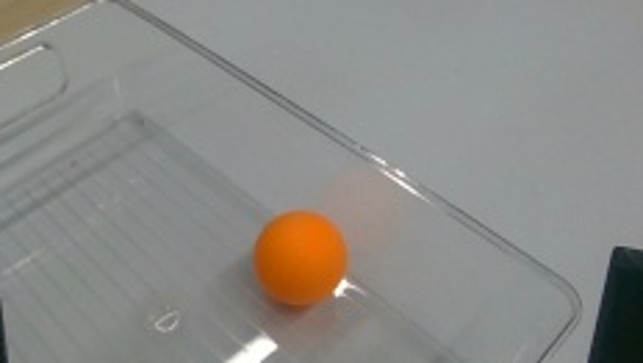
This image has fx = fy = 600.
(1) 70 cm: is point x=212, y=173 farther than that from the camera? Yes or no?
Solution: No
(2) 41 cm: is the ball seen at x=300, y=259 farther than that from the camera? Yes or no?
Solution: No
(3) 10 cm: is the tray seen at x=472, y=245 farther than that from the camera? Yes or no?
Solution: Yes
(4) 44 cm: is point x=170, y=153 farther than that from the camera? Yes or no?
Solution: No
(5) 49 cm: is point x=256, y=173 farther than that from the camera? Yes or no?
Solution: No
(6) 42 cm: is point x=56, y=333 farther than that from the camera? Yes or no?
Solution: No
